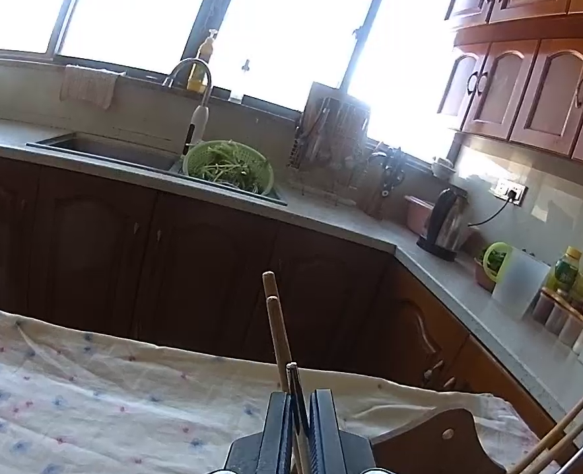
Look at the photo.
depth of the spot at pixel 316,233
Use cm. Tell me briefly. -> Close to 117 centimeters.
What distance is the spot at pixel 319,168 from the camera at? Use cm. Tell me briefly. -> Around 151 centimeters.
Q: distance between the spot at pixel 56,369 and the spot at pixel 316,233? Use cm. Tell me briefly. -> Somewhere around 89 centimeters.
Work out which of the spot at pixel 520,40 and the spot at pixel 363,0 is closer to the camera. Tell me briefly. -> Closer: the spot at pixel 520,40
